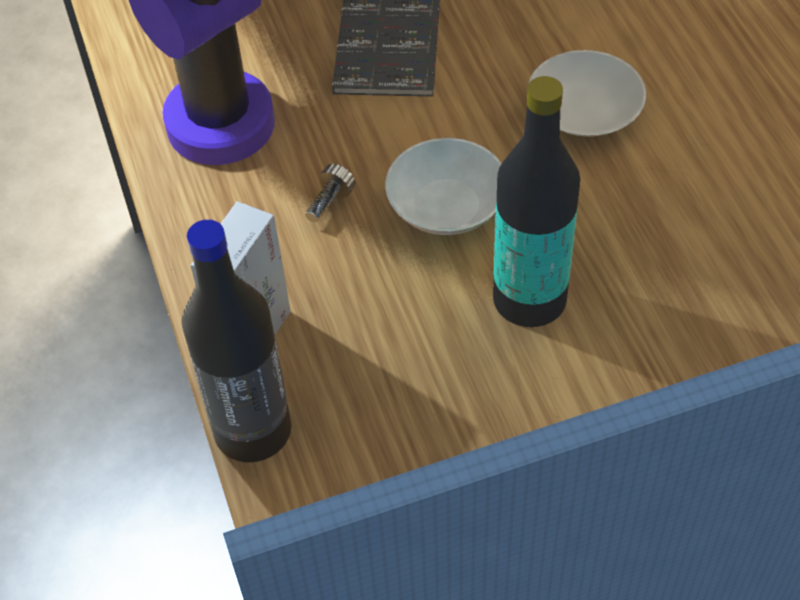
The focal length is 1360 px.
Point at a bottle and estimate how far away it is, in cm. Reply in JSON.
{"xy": [234, 353], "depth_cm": 114.2}
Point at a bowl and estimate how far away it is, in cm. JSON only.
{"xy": [444, 185], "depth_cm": 148.0}
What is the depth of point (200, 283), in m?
1.105
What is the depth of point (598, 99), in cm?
154.8
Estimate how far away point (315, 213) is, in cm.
143.7
